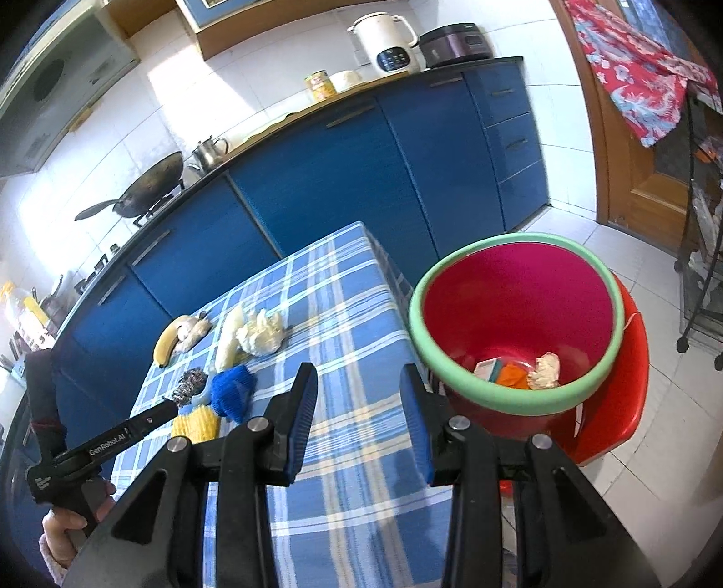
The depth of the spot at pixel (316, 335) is 32cm.
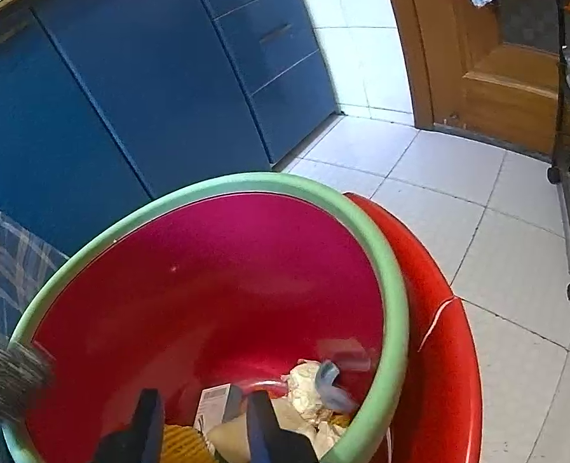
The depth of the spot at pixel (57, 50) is 60cm.
